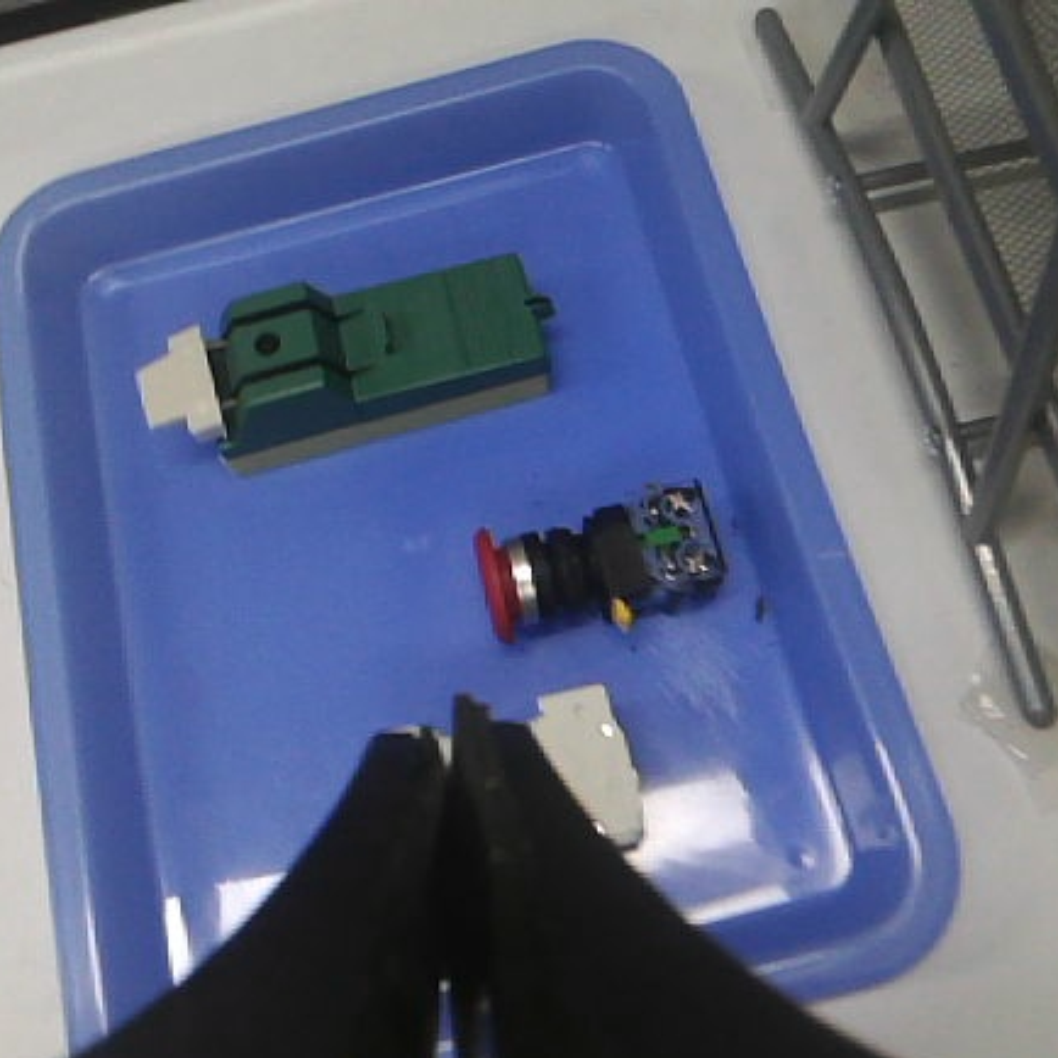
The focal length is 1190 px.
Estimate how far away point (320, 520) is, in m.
0.42
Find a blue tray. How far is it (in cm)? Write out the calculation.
Location: (227, 627)
Endpoints: (23, 597), (827, 505)
Apparent span = √((827 − 23)² + (597 − 505)²) = 809 px
Real span ≈ 26.1 cm
Distance = focal length × real span / apparent span = 1190 × 26.1 / 809 = 38.4 cm
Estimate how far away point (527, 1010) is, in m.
0.07
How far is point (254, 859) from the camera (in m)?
0.38
